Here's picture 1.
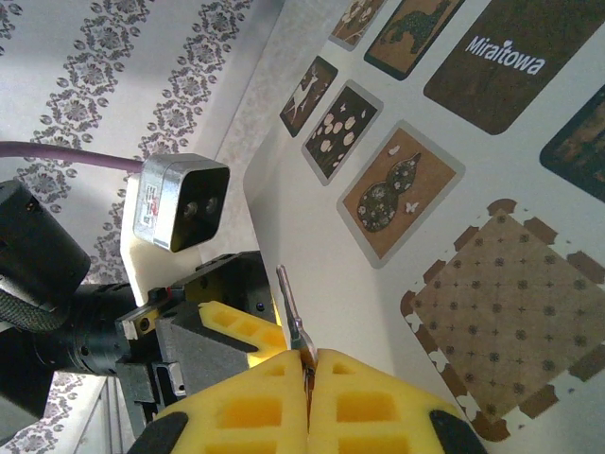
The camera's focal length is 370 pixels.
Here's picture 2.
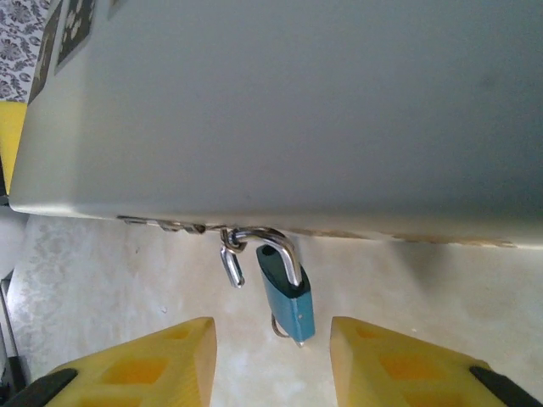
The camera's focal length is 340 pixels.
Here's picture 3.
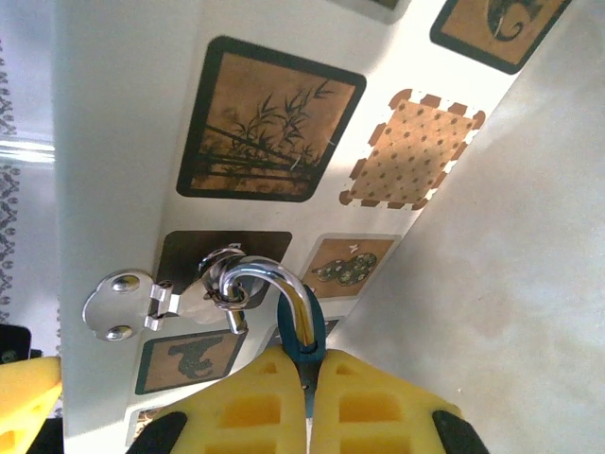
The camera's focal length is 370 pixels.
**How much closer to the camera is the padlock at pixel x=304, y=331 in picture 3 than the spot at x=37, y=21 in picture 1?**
16.8 inches

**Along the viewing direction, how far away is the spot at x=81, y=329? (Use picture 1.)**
8.3 inches

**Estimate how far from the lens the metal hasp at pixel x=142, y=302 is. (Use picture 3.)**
3.0 inches

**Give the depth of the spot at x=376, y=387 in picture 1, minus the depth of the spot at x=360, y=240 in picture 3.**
-1.1 inches

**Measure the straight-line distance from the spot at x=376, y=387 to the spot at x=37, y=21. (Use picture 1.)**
26.2 inches

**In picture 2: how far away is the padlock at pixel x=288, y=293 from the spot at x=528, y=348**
2.4 inches

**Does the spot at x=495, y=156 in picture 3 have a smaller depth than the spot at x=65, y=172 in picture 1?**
Yes

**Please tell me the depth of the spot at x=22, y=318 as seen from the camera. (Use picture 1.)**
7.7 inches

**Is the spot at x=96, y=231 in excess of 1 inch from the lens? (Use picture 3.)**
Yes

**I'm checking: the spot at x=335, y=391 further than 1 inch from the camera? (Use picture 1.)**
Yes

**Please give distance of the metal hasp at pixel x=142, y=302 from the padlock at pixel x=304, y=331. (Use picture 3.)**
1.4 inches

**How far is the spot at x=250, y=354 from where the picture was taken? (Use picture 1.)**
5.3 inches

